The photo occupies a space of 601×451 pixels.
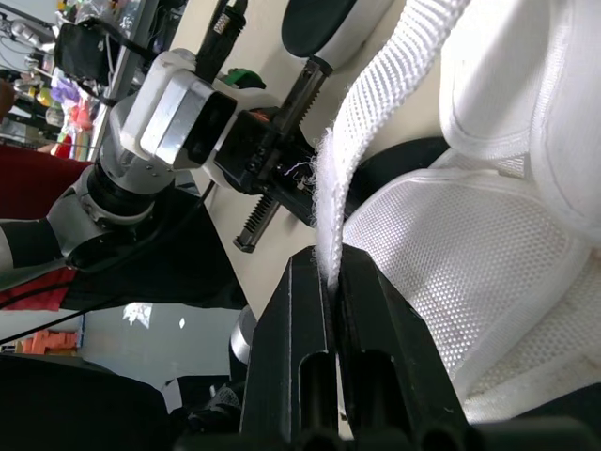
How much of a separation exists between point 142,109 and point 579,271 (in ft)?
0.57

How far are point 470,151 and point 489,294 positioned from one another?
0.06 m

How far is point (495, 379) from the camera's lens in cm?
10.6

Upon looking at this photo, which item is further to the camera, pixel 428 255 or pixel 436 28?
pixel 428 255

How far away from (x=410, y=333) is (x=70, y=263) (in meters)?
0.35

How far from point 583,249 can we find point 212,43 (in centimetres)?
16.3

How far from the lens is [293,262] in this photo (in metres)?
0.08

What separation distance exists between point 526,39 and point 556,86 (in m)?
0.03

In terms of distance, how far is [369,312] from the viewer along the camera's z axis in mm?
67

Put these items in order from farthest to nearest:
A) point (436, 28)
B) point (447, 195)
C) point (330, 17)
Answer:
point (330, 17), point (447, 195), point (436, 28)

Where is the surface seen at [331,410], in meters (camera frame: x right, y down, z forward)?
(0.005, 0.030, 0.061)

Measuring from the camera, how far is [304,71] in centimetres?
19.4

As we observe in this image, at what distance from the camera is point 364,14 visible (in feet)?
0.80

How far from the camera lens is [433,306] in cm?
12.4

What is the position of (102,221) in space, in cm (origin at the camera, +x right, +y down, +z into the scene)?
(-17.2, -0.6, 31.2)

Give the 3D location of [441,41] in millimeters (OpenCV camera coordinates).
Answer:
(25, -34, 66)

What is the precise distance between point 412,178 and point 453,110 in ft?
0.11

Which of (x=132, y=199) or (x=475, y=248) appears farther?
(x=132, y=199)

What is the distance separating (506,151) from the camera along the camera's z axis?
5.45 inches

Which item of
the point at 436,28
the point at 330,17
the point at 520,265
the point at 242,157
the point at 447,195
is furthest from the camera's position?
the point at 330,17

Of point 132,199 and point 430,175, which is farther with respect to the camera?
point 132,199

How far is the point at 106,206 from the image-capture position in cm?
29.7

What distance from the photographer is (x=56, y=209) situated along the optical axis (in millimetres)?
325
